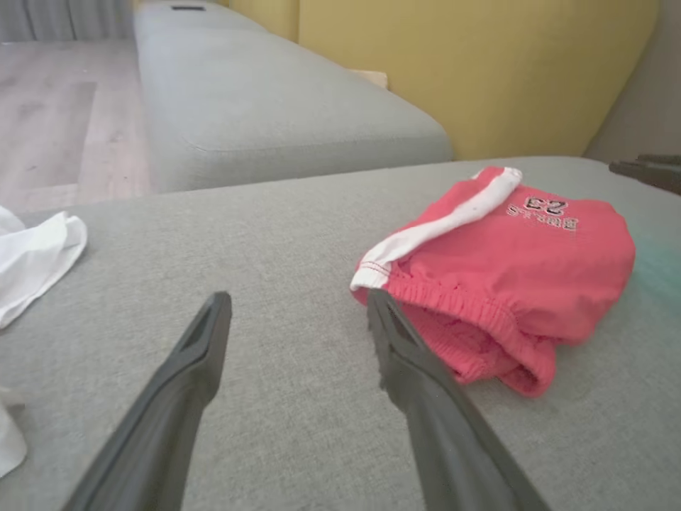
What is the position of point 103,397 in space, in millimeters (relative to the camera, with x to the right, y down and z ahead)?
(-124, 75, 163)

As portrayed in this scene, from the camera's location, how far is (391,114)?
0.72 m

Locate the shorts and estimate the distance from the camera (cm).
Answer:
(518,262), 23.5 cm

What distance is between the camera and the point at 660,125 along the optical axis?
75.2 cm

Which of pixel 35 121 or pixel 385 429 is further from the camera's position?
pixel 35 121

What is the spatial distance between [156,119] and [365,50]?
65.6cm

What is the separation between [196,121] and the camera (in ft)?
1.90

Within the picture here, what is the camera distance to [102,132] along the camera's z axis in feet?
4.30

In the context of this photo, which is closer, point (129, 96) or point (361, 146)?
point (361, 146)

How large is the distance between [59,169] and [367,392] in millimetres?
1331

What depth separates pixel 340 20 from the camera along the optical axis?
115.4 centimetres

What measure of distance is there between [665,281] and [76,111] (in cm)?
198.1

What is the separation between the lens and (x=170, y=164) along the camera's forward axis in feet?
1.89

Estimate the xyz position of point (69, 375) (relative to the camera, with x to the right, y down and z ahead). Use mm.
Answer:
(-148, 66, 169)

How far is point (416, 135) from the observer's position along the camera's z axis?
70.7cm

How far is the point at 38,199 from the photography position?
0.91m

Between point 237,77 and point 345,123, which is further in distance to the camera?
point 237,77
